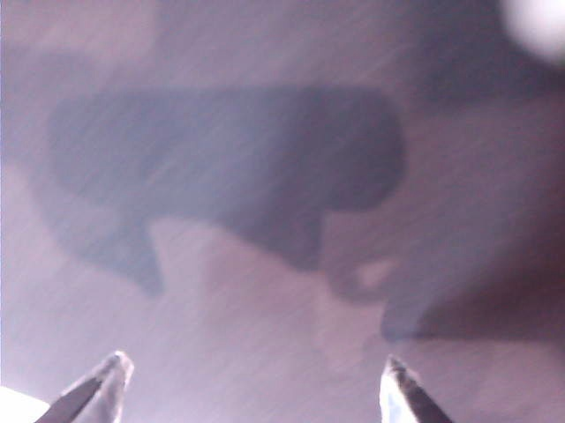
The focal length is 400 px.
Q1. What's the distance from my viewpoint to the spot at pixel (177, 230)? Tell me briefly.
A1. The spot at pixel (177, 230) sits about 0.108 m away.

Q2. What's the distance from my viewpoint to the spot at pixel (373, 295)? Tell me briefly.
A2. It's about 0.107 m away.

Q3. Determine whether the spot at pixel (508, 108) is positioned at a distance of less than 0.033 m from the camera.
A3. No

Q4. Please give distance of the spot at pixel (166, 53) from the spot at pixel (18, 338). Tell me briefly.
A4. approx 0.136 m

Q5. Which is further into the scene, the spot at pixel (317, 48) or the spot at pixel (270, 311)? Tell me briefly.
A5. The spot at pixel (270, 311) lies farther out.

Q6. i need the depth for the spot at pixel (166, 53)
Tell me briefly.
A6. The depth is 0.082 m.

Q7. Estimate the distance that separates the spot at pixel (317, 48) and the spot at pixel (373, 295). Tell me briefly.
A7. I'd say 0.064 m.

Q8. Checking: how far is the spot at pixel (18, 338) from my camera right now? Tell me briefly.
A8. 0.156 m, roughly.

